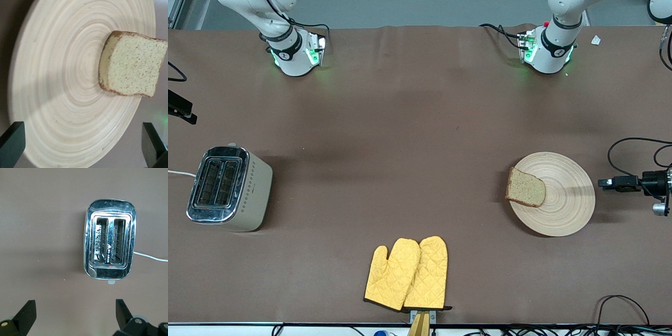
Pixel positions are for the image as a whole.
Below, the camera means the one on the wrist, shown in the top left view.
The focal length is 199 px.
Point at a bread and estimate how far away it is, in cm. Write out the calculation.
Pixel: (132, 65)
Edge pixels: (122, 95), (139, 33)
Span in pixels = √((139 - 122)² + (95 - 33)²) = 64 px
Actual span ≈ 10.7 cm
Distance from the camera = focal length × actual span / span in pixels = 199 × 10.7 / 64 = 33.3 cm
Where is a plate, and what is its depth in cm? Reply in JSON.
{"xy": [58, 87], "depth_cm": 24.4}
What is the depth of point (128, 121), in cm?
37.2
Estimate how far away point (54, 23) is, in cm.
20.5
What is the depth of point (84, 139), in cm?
29.4
